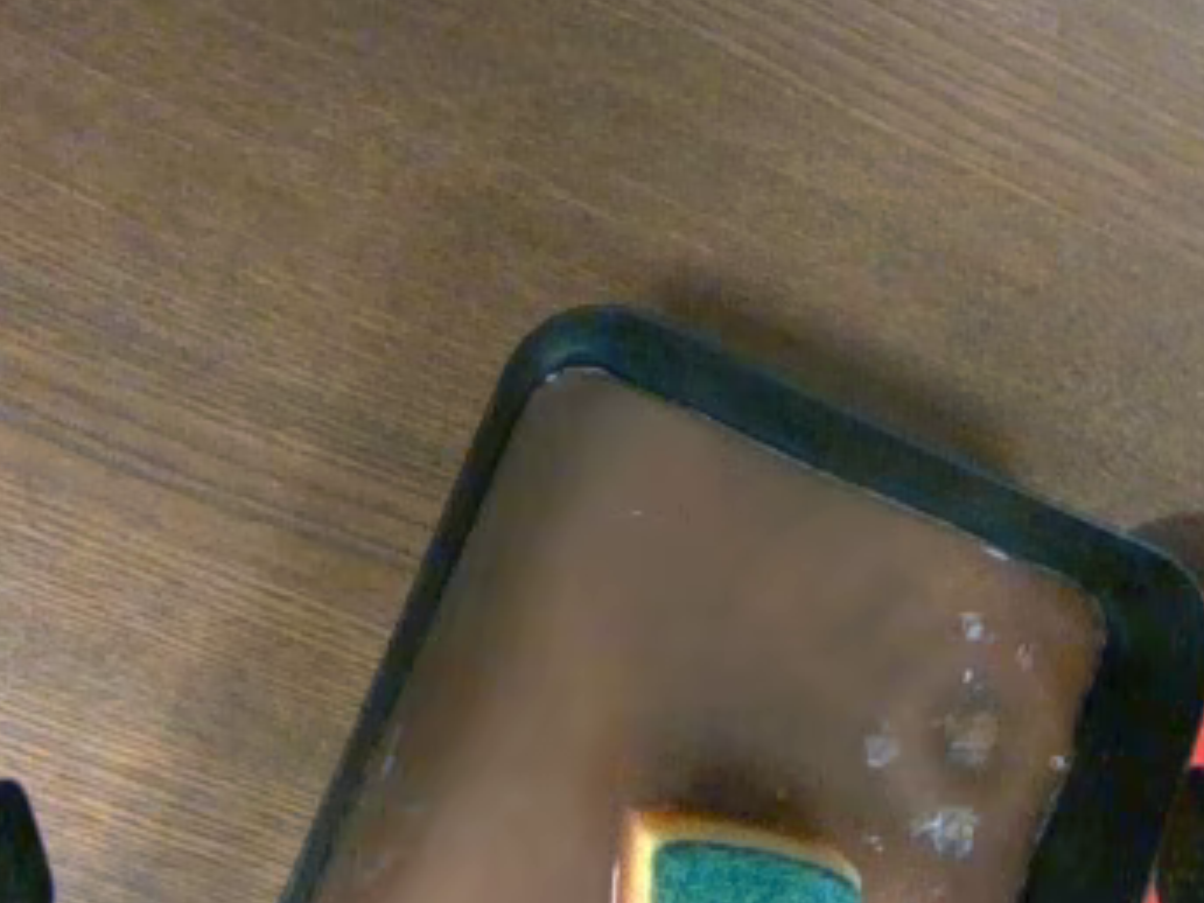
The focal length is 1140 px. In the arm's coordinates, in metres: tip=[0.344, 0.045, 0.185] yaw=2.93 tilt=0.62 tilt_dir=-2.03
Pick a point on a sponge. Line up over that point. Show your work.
Sponge: at (736, 894)
Where the gripper would land: (482, 678)
Gap right in the picture ≈ 0.057 m
Gap up in the picture ≈ -0.047 m
Picture right, in the arm's axes = (cos(yaw), sin(yaw)) = (cos(2.93), sin(2.93)) = (-0.978, 0.210)
Picture up, in the arm's axes = (-sin(yaw), cos(yaw)) = (-0.210, -0.978)
Move = gap right × picture right + gap up × picture up = 0.057 × (-0.978, 0.210) + (-0.047) × (-0.210, -0.978) = (-0.046, 0.058) m
Goal = tip + move = (0.344, 0.045) + (-0.046, 0.058) = (0.298, 0.103) m
Length of the move = √((-0.046)² + 0.058²) = 0.074 m
Lined up before the move (within 0.02 m)? 0.074 ≥ 0.02, so no
